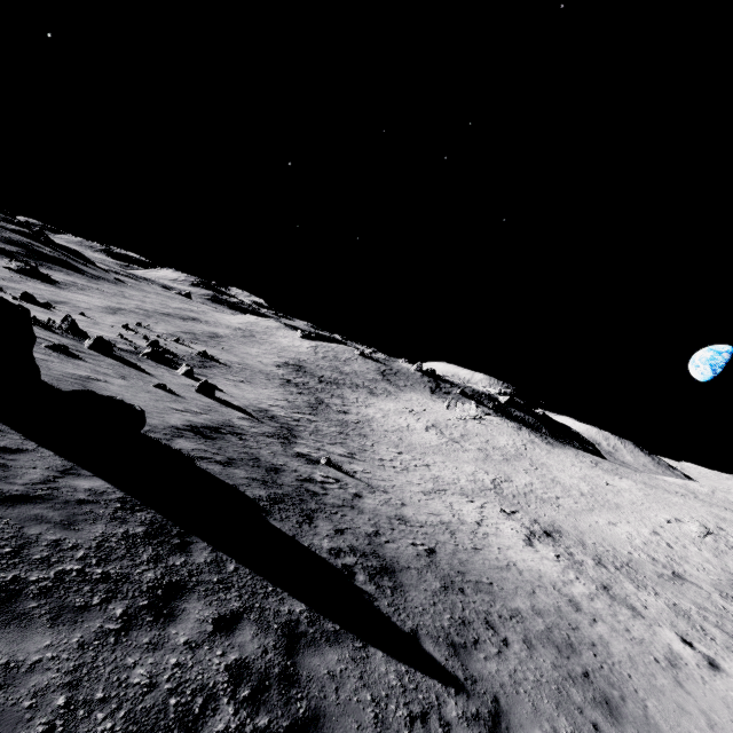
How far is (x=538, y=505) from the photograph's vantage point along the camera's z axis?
3034cm

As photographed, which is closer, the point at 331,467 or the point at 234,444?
the point at 234,444

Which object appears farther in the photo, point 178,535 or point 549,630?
point 549,630

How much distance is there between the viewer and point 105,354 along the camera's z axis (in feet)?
89.5

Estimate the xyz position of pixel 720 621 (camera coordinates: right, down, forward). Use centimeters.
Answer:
(1555, 1118, 1608)

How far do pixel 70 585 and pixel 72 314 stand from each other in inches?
2228

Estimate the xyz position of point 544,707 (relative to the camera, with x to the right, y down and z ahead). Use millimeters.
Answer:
(3667, 7016, 7547)

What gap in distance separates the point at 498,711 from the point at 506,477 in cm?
3271

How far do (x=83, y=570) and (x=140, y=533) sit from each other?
4.78 feet

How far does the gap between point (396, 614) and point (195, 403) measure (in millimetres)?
17804

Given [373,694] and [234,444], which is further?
[234,444]

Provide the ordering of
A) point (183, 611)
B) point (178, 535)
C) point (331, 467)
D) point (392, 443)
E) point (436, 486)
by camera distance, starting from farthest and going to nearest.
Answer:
point (392, 443)
point (436, 486)
point (331, 467)
point (178, 535)
point (183, 611)

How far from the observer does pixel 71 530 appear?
20.2 feet

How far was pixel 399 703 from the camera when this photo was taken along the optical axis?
19.5 ft

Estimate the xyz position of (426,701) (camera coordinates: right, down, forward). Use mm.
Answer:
(1030, 5738, 6277)

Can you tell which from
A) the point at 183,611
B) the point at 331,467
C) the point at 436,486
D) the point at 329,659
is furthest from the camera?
the point at 436,486

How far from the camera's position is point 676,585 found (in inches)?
766

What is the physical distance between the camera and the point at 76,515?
655 cm

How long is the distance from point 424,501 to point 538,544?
263 inches

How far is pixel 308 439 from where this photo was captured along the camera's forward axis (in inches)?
1059

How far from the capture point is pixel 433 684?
6.76 m

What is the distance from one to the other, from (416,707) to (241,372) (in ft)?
157

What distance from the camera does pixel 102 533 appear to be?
21.2 ft
